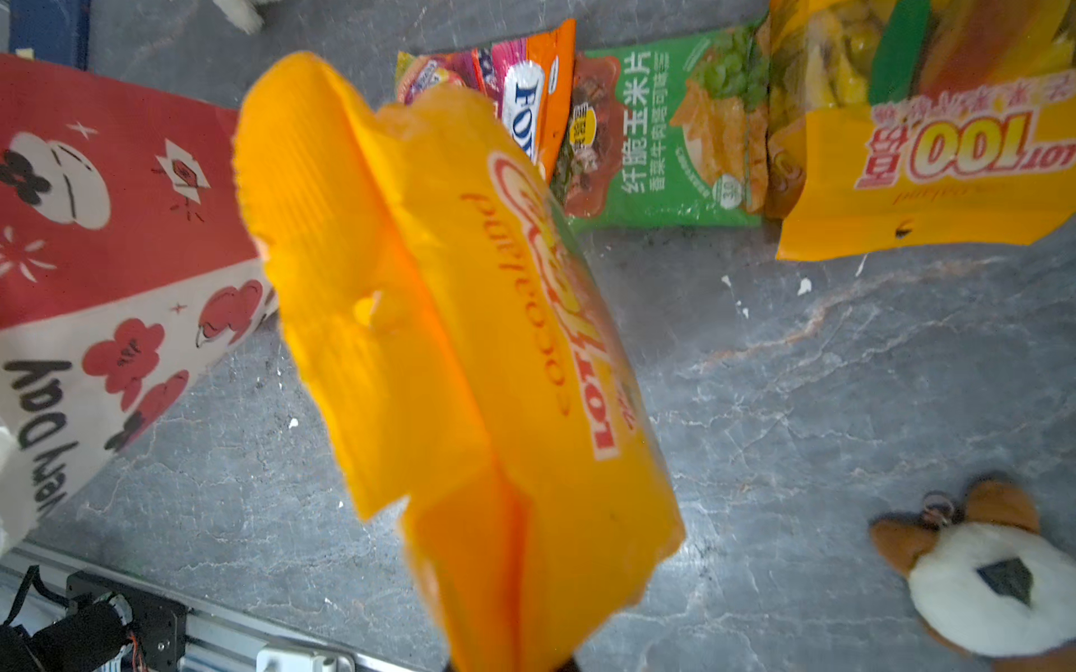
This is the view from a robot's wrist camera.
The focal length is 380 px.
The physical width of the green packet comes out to 0.13 m.
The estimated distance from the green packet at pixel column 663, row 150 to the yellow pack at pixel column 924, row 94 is 0.12 m.
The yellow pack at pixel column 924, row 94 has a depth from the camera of 0.19 m.
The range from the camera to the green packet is 0.25 m.
